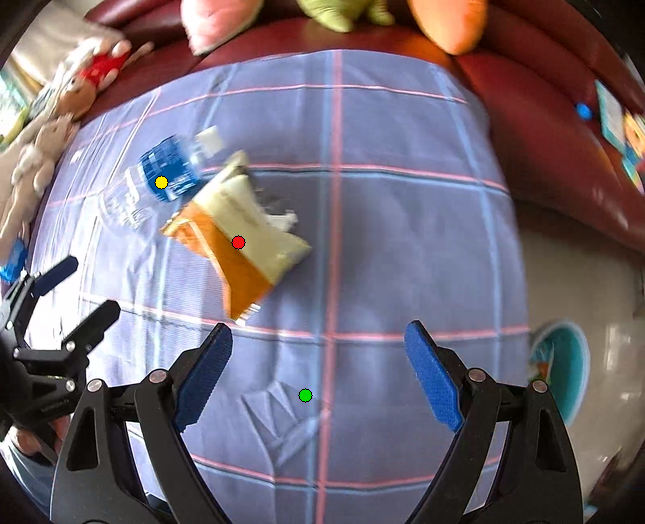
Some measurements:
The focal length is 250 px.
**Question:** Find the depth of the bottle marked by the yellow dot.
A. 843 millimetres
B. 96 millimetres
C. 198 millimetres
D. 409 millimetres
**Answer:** C

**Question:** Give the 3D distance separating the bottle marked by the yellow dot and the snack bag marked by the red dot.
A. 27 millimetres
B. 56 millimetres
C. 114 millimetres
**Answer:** C

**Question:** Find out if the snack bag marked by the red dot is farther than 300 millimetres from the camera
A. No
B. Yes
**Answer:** A

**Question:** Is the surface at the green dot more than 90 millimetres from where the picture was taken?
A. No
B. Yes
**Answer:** B

